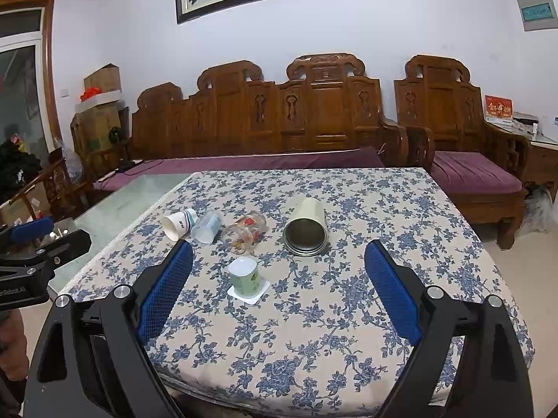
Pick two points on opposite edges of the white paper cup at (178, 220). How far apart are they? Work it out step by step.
True span ≈ 6.0 cm
Endpoints: (175, 212), (185, 234)
Span in pixels = √((185 - 175)² + (234 - 212)²) = 24 px
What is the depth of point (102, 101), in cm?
162.0
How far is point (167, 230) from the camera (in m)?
0.57
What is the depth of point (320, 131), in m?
1.51
